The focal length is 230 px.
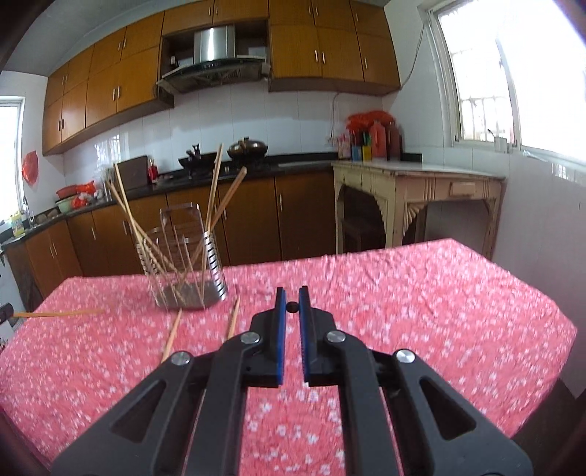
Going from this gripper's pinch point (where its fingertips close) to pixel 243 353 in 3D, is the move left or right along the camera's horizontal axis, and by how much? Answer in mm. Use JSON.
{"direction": "left", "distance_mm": 17}

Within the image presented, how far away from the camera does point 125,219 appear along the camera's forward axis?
1.310m

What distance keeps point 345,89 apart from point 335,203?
1.141 meters

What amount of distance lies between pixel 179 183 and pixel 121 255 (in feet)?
2.507

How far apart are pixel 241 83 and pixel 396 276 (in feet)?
6.521

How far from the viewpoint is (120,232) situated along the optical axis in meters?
1.335

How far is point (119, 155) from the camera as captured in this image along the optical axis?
5.257 ft

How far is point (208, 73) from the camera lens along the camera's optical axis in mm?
1246

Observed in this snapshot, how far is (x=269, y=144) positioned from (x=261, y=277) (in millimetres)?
1665

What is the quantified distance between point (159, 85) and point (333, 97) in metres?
1.515

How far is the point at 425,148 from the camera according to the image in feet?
4.658

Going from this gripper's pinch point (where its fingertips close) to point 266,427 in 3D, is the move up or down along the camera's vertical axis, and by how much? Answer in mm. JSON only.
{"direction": "down", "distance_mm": 150}

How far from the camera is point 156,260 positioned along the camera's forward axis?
0.335 metres

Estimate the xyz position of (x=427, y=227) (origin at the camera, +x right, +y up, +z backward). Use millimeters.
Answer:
(1089, 92, -1575)

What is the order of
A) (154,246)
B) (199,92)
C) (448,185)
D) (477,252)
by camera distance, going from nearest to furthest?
(154,246) < (448,185) < (477,252) < (199,92)

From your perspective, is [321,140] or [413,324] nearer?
[413,324]

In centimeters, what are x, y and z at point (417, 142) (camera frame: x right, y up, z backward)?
(101.1, 77.7, -150.0)

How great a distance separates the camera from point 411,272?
419 mm

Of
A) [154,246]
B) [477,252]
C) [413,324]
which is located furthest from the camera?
[477,252]

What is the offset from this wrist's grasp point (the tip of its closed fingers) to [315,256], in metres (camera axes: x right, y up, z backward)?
(0.174, -0.094, -1.543)

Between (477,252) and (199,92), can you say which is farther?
(199,92)

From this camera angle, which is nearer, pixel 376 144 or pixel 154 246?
pixel 154 246

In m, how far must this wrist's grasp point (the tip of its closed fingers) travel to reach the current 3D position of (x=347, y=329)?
0.203

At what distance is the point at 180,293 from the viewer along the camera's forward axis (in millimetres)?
342

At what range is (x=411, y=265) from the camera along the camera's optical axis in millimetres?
448

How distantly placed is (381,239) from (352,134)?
1131mm

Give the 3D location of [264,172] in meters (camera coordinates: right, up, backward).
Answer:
(-0.175, 0.426, -1.389)
